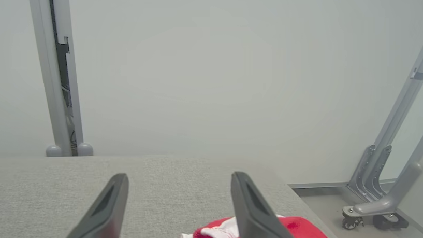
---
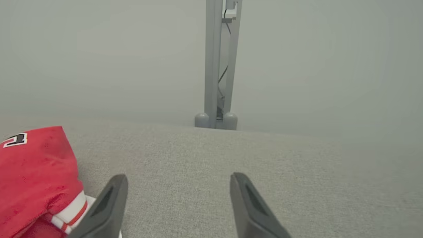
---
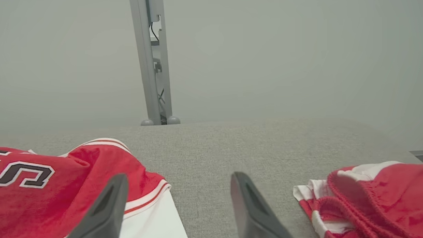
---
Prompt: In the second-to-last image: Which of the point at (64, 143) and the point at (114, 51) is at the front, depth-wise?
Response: point at (64, 143)

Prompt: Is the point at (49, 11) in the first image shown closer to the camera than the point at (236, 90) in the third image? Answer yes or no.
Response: Yes.

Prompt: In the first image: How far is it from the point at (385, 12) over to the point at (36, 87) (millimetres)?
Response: 906

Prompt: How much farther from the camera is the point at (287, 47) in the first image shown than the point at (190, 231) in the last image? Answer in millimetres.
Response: 503

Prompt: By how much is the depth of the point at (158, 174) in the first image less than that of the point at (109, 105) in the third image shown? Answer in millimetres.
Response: 349

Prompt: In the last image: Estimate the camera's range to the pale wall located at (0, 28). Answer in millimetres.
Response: 584

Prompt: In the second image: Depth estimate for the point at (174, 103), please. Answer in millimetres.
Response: 717

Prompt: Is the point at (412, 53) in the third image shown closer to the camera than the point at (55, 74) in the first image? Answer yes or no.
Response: No.

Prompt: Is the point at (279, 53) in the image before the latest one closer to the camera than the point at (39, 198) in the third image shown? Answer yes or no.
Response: No.

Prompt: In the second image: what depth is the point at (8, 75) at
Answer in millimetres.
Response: 695

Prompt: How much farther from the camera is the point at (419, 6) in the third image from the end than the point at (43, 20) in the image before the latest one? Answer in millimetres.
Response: 169

